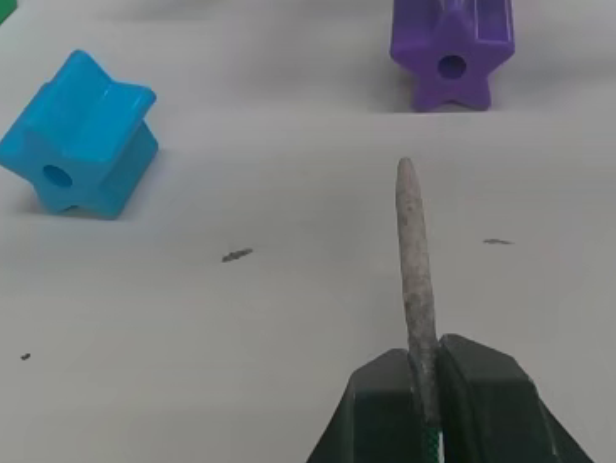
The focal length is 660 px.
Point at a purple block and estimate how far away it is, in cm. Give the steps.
Pixel: (451, 24)
Edge pixels: (392, 33), (511, 29)
Size in pixels = sqrt((511 - 392)**2 + (33 - 29)**2) = 119 px
Actual size ~ 3.0 cm
Distance from the camera = focal length * actual size / size in pixels = 660 * 3.0 / 119 = 16.6 cm
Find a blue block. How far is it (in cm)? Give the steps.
Pixel: (81, 142)
Edge pixels: (43, 205), (115, 81)
Size in pixels = sqrt((115 - 43)**2 + (205 - 81)**2) = 143 px
Actual size ~ 3.3 cm
Distance from the camera = focal length * actual size / size in pixels = 660 * 3.3 / 143 = 15.2 cm
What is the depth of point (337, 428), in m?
0.074
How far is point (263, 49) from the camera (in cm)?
20.0
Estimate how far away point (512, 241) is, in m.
0.142
